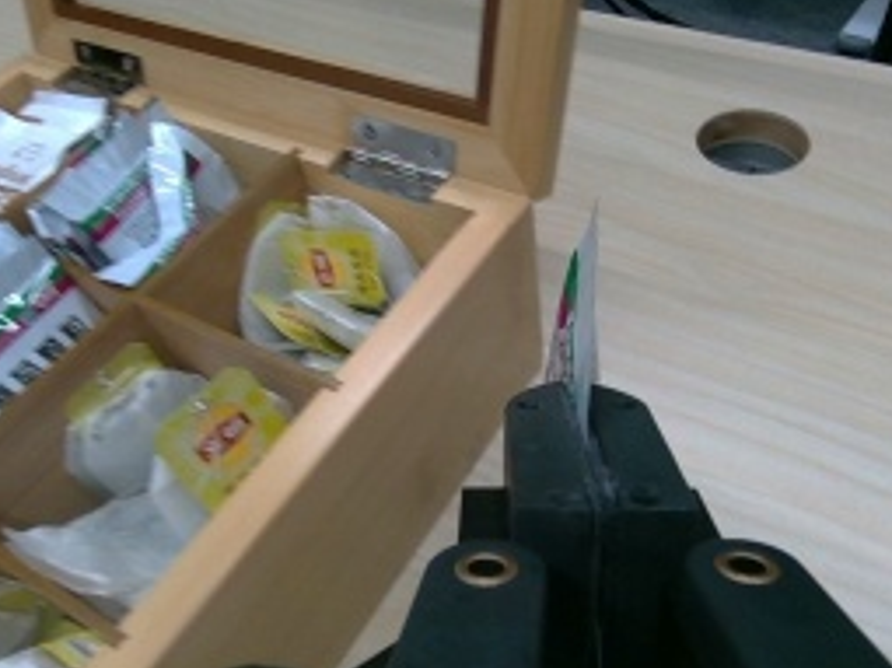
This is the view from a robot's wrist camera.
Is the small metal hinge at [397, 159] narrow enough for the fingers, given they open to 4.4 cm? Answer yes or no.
Yes.
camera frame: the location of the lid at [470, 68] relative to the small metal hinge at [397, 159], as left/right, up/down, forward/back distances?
2 cm to the right, then 2 cm up, then 1 cm back.
